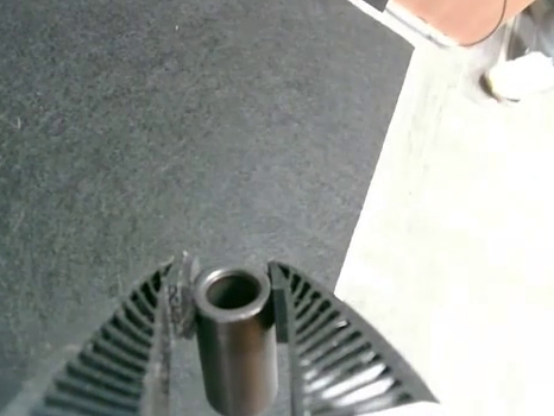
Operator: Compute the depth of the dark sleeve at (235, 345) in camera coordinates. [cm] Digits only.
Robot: 12.1
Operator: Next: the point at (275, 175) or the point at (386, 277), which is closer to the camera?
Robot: point at (275, 175)
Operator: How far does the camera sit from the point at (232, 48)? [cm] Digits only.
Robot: 30.0
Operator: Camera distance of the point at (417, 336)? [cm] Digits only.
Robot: 108.7
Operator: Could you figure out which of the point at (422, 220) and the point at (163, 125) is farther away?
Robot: point at (422, 220)
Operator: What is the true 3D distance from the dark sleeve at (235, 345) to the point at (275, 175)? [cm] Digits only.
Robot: 17.0
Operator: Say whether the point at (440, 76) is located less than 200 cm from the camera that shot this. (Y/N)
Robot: Y
